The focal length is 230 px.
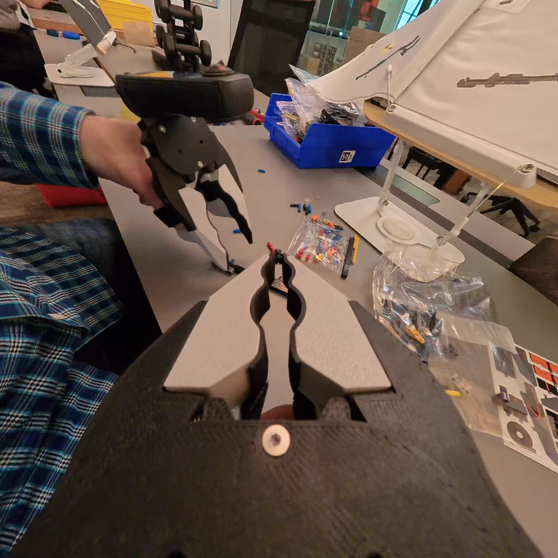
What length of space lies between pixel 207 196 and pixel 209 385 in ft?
0.914

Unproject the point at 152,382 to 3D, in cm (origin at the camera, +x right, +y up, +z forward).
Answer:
(-3.5, -2.9, 6.4)

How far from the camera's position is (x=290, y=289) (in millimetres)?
104

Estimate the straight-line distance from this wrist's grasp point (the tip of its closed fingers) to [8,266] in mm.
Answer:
207

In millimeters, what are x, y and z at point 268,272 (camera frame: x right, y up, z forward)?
(-5, 3, 118)

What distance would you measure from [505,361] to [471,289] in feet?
0.378

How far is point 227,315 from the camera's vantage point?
8.7 centimetres

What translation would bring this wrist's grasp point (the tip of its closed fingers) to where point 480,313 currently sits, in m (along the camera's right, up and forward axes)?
(0.294, -0.066, 0.190)

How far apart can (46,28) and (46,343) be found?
5.776 feet

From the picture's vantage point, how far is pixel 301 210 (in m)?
0.453

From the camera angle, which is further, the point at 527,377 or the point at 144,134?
the point at 527,377

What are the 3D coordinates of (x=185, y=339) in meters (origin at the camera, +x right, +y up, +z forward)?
(-0.031, -0.020, 0.077)

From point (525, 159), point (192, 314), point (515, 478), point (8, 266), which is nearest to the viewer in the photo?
point (192, 314)

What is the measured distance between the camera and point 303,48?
4.606 m

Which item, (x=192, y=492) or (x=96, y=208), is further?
(x=96, y=208)

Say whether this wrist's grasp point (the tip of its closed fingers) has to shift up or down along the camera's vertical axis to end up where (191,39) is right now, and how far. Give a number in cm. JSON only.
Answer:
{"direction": "up", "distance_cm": 98.3}

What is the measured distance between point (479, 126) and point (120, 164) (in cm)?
42.4

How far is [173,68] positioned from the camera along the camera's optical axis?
96.9cm

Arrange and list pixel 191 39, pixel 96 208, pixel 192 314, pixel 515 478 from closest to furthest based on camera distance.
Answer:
pixel 192 314 < pixel 515 478 < pixel 191 39 < pixel 96 208

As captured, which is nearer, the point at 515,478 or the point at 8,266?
the point at 8,266

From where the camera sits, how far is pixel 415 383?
0.214 ft

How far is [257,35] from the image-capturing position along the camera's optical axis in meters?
1.135

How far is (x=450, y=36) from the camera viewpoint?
1.113ft

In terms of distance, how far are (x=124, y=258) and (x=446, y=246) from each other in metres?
0.564

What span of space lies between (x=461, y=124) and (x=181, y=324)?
415 mm

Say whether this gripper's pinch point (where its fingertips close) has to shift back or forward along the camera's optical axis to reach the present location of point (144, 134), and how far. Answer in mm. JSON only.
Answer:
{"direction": "forward", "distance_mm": 52}

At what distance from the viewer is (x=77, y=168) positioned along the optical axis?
23.7 cm
